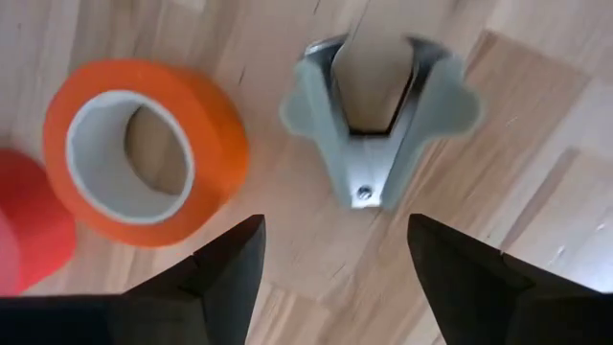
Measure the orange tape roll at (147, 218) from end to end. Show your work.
Physical size ≈ 6.0 cm
Opposite edges: (146, 61), (146, 245)
Size in pixels = 245 − 61 = 184 px
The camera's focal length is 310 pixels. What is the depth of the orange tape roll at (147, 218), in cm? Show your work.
Distance = focal length × physical size ÷ size in pixels = 310 × 6.0 ÷ 184 = 10.1 cm
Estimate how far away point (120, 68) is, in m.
0.092
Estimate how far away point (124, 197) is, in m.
0.107
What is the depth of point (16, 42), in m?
0.119
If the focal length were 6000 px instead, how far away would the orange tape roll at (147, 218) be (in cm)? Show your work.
Distance = focal length × physical size ÷ size in pixels = 6000 × 6.0 ÷ 184 = 195.7 cm
